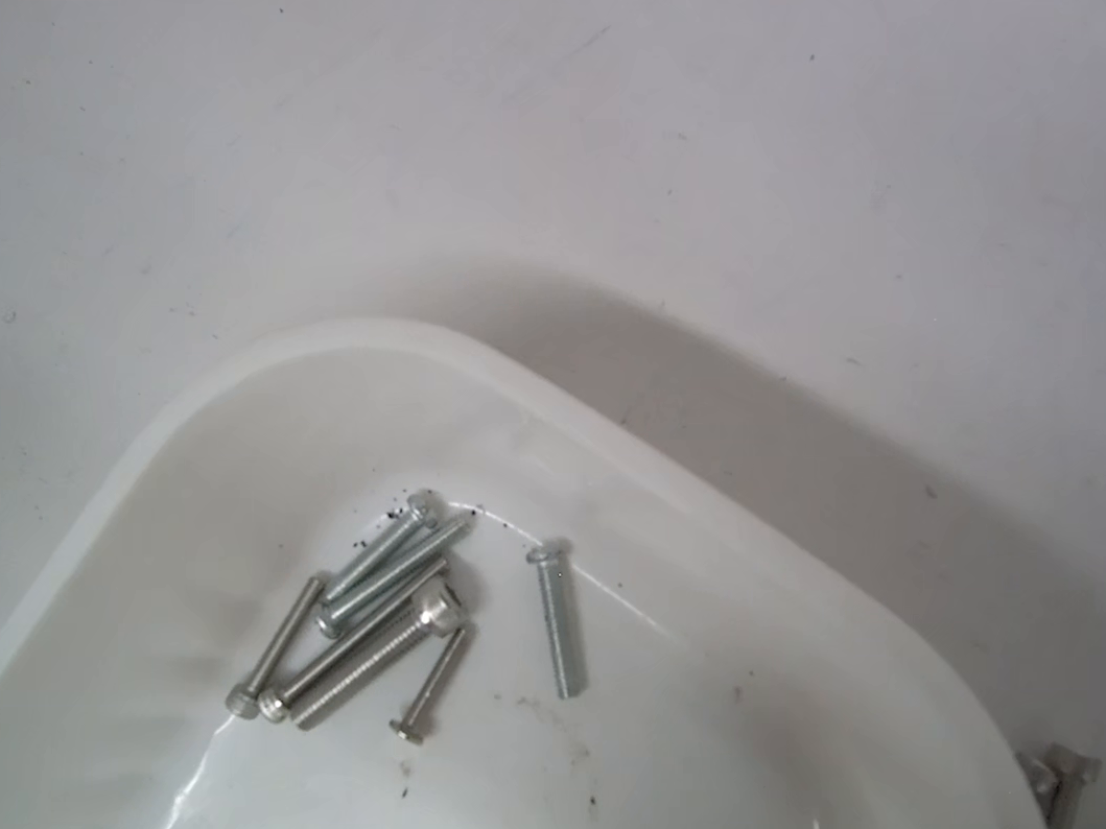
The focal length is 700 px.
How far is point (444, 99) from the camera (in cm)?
20.2
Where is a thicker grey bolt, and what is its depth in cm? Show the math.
Position in the image: (425, 512)
Edge pixels: (329, 582), (435, 500)
Size in pixels = √((435 − 329)² + (582 − 500)²) = 134 px
True size ≈ 3.3 cm
Distance = focal length × true size ÷ size in pixels = 700 × 3.3 ÷ 134 = 17.2 cm
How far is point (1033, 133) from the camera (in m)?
0.176
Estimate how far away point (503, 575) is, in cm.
17.2
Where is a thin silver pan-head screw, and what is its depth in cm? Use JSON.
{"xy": [543, 555], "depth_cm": 17.0}
